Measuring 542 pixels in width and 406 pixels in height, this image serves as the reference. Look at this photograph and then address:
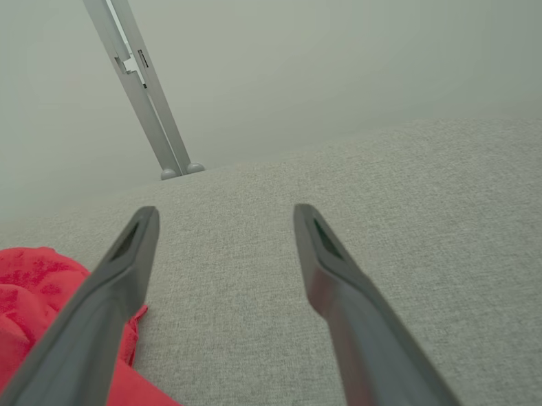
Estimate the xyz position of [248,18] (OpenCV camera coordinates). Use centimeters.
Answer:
(-3.9, -33.7, 60.8)

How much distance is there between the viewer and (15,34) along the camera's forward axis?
585mm

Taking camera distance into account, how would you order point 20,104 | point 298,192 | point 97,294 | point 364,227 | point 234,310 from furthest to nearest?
point 20,104 → point 298,192 → point 364,227 → point 234,310 → point 97,294

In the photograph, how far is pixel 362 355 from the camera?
0.231ft

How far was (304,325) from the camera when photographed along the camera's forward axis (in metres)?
0.22

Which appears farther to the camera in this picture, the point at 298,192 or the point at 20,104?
the point at 20,104

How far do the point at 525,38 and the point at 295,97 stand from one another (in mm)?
414

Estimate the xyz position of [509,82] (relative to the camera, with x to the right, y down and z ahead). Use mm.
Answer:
(450, -230, 705)

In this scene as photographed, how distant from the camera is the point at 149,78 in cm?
65.9

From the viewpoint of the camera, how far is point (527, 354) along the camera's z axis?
0.622 ft

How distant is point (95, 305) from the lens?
70mm

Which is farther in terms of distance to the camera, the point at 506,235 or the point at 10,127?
the point at 10,127

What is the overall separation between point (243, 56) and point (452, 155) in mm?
441

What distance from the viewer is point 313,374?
19.8 cm

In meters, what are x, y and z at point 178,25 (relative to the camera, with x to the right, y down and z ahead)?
(-0.171, -0.336, 0.605)

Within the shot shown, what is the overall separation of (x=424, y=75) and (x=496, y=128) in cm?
36.2

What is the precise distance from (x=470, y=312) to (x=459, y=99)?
62.5cm

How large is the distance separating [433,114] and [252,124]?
363 mm

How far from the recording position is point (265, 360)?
0.21 metres

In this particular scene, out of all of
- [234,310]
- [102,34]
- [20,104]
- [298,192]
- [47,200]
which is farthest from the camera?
[47,200]

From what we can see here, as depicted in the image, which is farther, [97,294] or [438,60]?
[438,60]

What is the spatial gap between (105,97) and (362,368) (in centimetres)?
75.1

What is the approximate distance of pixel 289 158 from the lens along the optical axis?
42.3 centimetres
